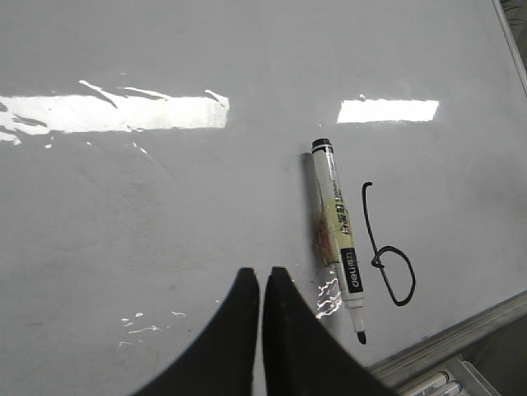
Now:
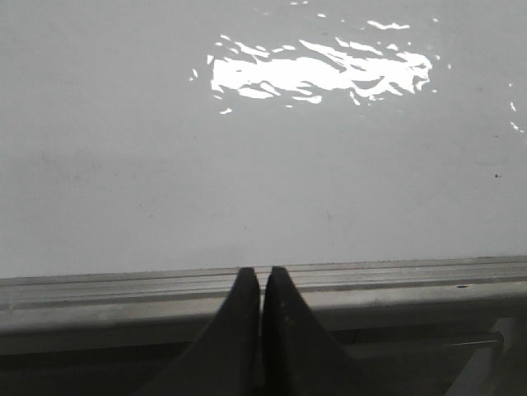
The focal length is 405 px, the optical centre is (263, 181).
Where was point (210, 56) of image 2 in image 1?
out of view
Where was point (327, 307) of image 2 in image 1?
out of view
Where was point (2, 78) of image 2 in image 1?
out of view
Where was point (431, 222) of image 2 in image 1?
out of view
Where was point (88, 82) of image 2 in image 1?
out of view
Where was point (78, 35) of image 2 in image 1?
out of view
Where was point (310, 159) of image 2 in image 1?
out of view
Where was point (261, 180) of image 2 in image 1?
out of view
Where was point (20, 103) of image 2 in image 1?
out of view
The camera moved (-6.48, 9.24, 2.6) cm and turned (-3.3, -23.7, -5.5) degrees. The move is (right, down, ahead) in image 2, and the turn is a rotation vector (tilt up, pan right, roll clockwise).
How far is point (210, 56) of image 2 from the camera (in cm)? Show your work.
Same point in image 1: out of view, so can't triangulate
Depth ≈ 18.4 cm
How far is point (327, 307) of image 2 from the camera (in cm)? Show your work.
Same point in image 1: out of view, so can't triangulate
Depth ≈ 16.7 cm
